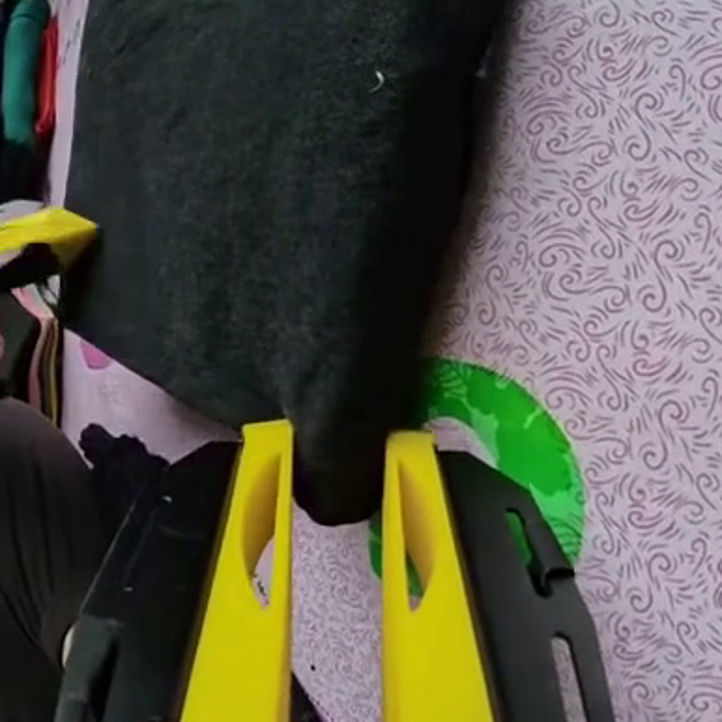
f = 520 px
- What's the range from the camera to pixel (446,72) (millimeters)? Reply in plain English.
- Close to 173 mm.
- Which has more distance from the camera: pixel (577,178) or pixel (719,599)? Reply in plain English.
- Pixel (577,178), I'd say.
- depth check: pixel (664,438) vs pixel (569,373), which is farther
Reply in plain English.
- Pixel (569,373) is further.
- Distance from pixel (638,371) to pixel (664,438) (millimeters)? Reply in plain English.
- Approximately 23 mm.
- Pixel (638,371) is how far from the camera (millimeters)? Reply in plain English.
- Looks like 160 mm.
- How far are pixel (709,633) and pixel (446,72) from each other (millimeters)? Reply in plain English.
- 210 mm
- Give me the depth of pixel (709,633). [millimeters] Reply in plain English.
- Approximately 136 mm.
